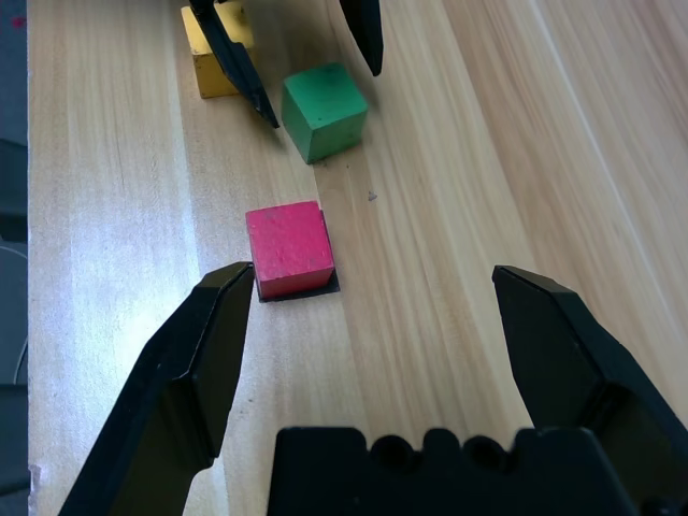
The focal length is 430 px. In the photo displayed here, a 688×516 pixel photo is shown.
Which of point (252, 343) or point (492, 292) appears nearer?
point (252, 343)

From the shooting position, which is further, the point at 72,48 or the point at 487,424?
the point at 72,48

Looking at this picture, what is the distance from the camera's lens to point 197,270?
25.0cm

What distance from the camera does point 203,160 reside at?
0.275 m

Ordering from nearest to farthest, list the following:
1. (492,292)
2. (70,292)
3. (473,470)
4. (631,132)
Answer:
(473,470) < (70,292) < (492,292) < (631,132)

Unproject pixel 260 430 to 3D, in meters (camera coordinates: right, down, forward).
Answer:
(-0.041, 0.092, 0.225)

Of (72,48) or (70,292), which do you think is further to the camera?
(72,48)

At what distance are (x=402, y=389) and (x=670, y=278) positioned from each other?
0.212m

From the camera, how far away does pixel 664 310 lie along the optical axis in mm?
287

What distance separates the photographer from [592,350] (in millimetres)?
85

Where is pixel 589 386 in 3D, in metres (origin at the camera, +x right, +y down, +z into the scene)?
(0.049, 0.025, 0.082)

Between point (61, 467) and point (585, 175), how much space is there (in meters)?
0.377

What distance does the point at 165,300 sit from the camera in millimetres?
241

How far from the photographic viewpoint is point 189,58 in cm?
30.2

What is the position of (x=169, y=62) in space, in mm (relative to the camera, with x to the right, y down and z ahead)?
(-119, -136, 298)

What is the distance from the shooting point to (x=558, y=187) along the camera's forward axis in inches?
12.25

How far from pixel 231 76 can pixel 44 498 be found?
0.769ft

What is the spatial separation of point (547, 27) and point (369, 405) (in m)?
0.353

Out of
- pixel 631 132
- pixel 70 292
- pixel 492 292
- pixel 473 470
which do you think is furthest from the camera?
pixel 631 132

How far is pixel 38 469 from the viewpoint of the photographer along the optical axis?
0.671 ft

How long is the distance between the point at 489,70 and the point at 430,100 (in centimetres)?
6.4

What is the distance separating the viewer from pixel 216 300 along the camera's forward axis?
99 millimetres

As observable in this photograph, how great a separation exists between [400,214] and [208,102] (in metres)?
0.152
